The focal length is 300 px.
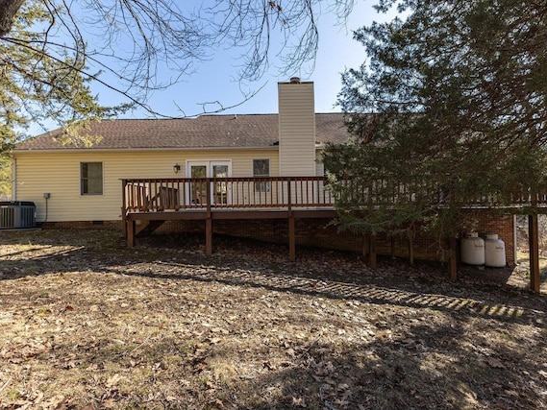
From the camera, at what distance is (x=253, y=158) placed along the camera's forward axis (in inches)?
444

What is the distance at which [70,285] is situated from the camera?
5231 millimetres

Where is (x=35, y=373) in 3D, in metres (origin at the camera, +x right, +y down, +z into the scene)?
(-2.11, 1.50, 2.81)

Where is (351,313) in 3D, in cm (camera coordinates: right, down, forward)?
(123, 170, 472)

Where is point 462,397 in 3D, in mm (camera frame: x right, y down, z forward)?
(1833, 1867, 2867)

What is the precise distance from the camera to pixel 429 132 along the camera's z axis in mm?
5114

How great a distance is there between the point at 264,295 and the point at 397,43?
200 inches

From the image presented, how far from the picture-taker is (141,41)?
3859 millimetres

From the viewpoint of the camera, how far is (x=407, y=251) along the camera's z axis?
941 cm

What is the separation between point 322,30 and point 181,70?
174 cm

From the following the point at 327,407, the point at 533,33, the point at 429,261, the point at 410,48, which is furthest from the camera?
the point at 429,261

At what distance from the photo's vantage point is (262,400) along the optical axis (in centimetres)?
262

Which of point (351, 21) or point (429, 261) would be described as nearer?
point (351, 21)

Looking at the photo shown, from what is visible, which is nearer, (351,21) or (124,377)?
(124,377)

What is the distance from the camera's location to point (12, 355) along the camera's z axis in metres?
3.05

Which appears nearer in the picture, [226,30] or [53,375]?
[53,375]

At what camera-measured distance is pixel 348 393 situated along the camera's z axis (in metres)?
2.80

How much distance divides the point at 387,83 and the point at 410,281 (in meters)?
4.48

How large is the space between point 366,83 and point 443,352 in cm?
487

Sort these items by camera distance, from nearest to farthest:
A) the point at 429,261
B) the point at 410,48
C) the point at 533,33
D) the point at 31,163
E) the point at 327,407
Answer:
1. the point at 327,407
2. the point at 533,33
3. the point at 410,48
4. the point at 429,261
5. the point at 31,163

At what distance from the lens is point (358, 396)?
9.12 ft

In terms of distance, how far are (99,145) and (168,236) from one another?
466 cm

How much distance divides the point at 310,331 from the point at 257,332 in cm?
71
